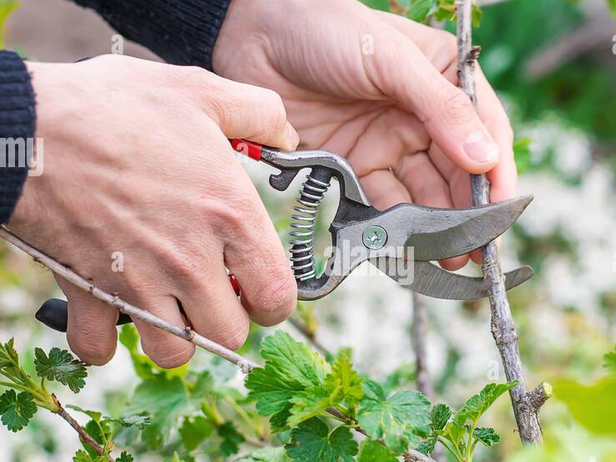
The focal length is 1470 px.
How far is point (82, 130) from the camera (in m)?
0.513
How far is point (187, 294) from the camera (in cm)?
54.2
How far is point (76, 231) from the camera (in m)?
0.526
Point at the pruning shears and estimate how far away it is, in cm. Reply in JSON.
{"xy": [367, 235], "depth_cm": 56.7}
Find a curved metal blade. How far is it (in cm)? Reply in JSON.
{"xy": [445, 280], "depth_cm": 58.1}
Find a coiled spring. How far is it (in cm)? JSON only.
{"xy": [305, 225], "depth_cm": 57.5}
